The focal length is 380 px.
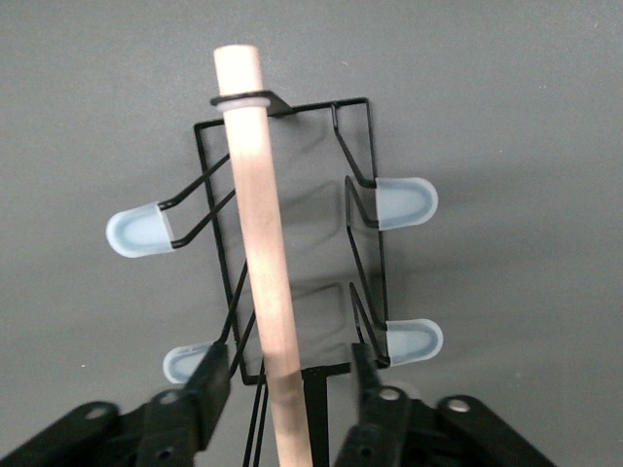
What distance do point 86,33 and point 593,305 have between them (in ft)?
1.514

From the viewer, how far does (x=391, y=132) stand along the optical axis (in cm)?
28.9

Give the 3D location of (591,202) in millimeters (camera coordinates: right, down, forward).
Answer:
(225, -28, 304)

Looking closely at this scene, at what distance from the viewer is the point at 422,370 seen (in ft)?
1.124

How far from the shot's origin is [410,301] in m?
0.325

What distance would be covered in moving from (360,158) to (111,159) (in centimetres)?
19.4

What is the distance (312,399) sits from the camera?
32.2cm

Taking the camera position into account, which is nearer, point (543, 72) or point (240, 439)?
point (543, 72)

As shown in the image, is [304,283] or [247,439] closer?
[304,283]

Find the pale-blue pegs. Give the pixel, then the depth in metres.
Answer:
[404, 203], 0.149 metres

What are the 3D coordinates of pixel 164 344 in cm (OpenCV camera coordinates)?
(-13.4, 9.5, 33.4)

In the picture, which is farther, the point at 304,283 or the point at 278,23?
the point at 304,283

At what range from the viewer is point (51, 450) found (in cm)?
9.2

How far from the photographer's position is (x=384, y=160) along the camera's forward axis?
0.964 feet

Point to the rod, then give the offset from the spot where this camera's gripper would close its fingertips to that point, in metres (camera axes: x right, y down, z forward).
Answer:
[256,195], offset (-0.008, -0.076, -0.042)

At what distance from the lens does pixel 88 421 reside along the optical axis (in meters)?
0.102

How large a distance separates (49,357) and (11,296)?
0.063 meters

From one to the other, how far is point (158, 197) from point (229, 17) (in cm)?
14.4

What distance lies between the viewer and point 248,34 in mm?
270
